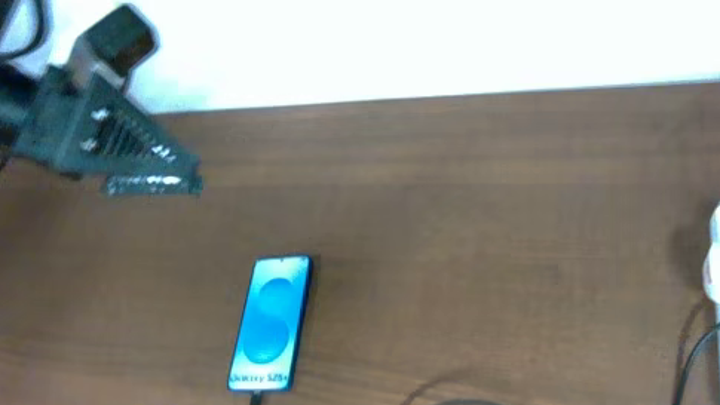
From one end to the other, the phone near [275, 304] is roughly 15 centimeters.
